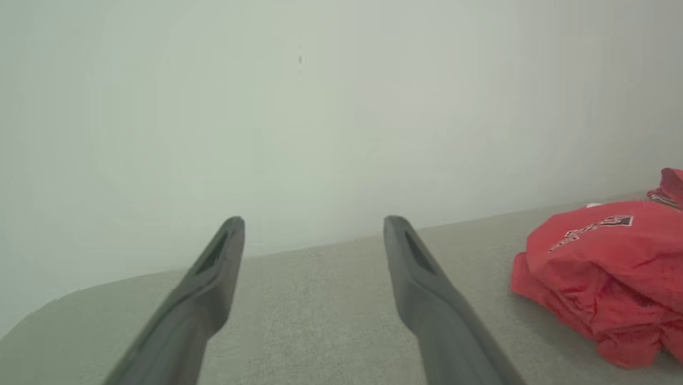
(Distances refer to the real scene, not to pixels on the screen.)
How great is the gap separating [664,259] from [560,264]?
58 millimetres

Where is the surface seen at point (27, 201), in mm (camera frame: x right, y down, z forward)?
(-552, 14, 554)

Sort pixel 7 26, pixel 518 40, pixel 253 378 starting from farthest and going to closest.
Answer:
1. pixel 518 40
2. pixel 7 26
3. pixel 253 378

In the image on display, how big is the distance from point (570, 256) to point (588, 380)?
0.295 feet

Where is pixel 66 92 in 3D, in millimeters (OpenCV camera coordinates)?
(-439, -163, 523)

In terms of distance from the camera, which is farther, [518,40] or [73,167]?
[518,40]

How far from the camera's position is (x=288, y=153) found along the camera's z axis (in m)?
0.616

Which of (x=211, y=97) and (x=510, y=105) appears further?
(x=510, y=105)

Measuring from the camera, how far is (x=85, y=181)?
0.564 meters

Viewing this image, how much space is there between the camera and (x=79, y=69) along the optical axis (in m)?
0.518

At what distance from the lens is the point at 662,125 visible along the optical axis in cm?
73.7

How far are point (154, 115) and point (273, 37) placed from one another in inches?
9.09

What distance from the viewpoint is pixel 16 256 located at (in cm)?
57.4

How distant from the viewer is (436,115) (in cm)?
64.6

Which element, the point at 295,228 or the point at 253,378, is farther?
the point at 295,228

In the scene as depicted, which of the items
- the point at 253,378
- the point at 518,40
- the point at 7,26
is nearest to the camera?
the point at 253,378

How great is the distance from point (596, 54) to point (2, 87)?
101.2 cm

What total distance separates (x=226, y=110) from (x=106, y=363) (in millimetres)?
411

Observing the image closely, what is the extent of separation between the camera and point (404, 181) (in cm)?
67.2

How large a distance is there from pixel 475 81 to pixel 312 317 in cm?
51.1

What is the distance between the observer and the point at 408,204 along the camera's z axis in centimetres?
68.7

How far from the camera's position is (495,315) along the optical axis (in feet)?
1.033

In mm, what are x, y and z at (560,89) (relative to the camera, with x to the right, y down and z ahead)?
(396, -186, 675)
